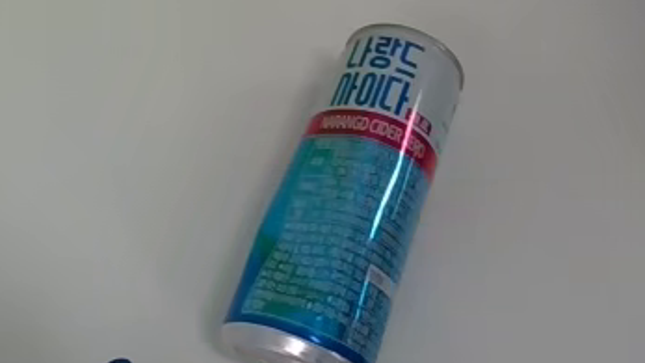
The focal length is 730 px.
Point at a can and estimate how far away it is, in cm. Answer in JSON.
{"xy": [318, 285], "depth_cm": 23.3}
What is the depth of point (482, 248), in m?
0.299
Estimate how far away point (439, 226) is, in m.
0.299
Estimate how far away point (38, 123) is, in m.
0.284
